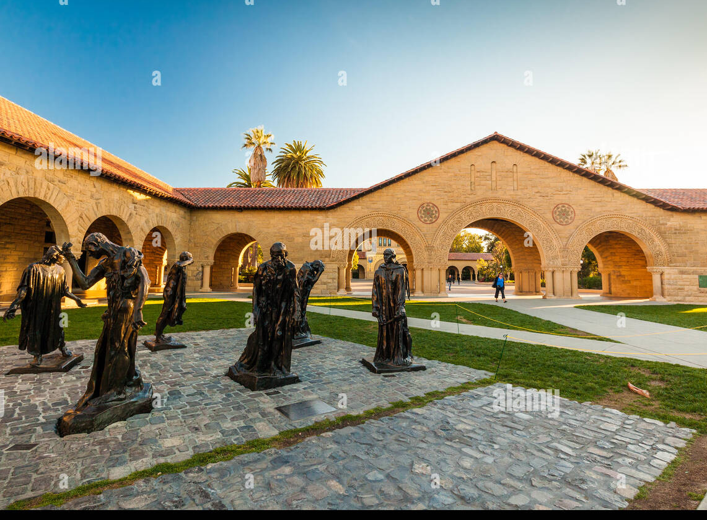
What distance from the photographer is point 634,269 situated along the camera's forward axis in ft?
74.4

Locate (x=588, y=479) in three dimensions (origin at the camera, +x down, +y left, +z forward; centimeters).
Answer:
(193, -206, 275)

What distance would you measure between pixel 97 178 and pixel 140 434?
1550 centimetres

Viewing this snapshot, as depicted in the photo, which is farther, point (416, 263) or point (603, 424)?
point (416, 263)

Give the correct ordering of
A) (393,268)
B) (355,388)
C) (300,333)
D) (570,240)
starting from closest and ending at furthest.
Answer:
(355,388) → (393,268) → (300,333) → (570,240)

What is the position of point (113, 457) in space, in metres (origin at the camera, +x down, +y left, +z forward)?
(1.89, 2.31, 2.85)

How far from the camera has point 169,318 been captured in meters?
7.14

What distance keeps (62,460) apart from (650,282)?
29825mm

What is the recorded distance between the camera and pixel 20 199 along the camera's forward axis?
49.4ft

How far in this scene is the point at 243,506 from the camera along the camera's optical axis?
2.26 meters

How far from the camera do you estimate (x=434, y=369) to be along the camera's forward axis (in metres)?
6.09

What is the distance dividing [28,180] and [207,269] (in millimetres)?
11040

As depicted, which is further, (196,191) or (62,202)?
(196,191)

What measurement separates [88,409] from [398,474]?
3.50 meters

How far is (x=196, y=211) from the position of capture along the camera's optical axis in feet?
70.3

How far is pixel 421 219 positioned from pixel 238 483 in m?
19.1

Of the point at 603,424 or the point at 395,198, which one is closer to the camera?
the point at 603,424

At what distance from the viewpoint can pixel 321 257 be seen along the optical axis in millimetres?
20949

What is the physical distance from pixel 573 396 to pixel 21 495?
21.1ft

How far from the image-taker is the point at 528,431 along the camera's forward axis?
365 cm

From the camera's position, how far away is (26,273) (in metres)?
5.23

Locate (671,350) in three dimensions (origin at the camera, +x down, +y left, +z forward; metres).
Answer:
(2.15, -7.50, 7.55)
